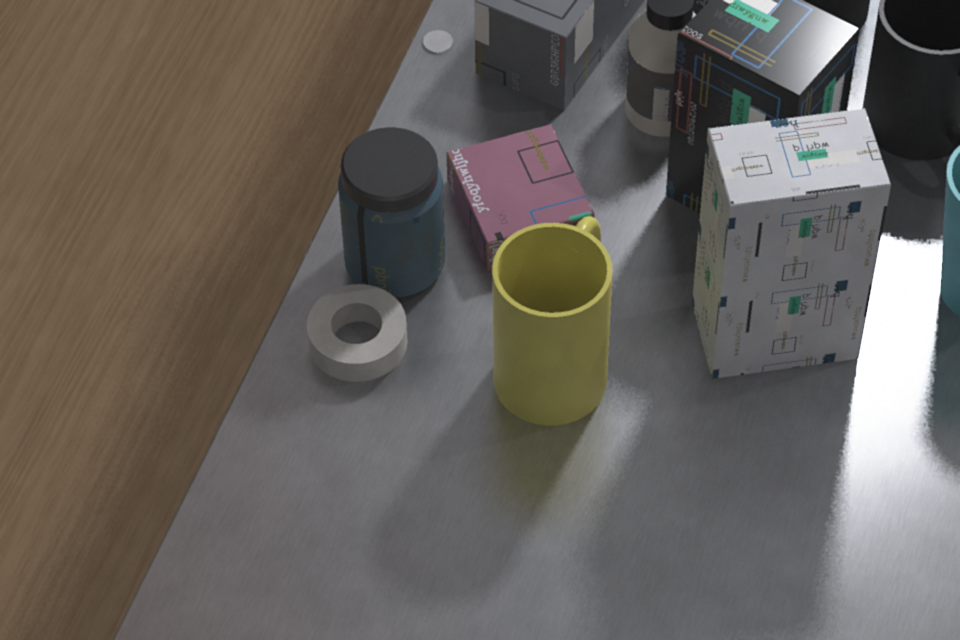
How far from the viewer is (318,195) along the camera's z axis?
2.655 metres

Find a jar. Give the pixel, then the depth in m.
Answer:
(392, 211), 1.546 m

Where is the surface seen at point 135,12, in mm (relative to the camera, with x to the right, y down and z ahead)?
(-381, -340, 2817)

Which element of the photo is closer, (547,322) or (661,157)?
(547,322)

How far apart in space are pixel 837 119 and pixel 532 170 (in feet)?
0.780

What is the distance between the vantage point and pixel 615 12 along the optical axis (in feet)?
5.659

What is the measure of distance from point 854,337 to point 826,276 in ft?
0.231

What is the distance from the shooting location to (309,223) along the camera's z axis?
2.633 metres

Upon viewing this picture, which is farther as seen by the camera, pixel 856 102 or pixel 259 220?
pixel 259 220

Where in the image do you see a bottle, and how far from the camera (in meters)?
(654, 64), 1.643 meters

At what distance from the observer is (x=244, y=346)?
8.328ft

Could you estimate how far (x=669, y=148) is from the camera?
162.7 cm

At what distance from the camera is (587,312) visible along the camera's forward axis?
1476 millimetres

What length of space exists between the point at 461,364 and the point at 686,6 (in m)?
0.272

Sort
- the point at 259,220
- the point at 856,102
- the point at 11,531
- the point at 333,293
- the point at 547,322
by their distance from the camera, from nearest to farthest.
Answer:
the point at 547,322 → the point at 333,293 → the point at 856,102 → the point at 11,531 → the point at 259,220

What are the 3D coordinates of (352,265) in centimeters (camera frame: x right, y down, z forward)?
(-8.0, -3.4, 160.5)

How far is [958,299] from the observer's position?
1.591m

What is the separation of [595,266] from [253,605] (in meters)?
0.284

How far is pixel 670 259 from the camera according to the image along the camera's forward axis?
5.360ft
